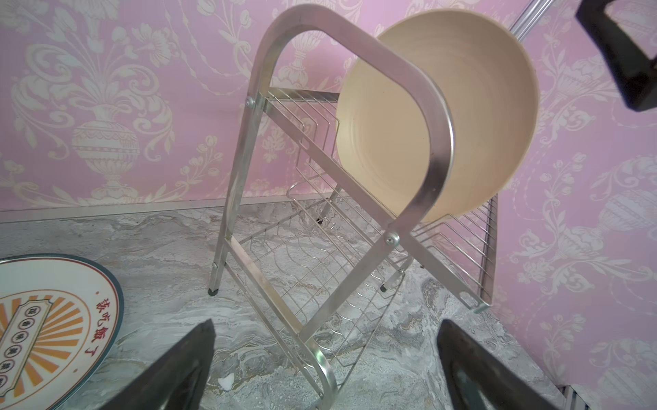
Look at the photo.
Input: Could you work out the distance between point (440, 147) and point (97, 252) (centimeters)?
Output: ~49.8 cm
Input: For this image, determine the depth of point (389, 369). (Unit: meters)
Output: ~0.440 m
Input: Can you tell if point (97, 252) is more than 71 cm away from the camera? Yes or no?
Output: no
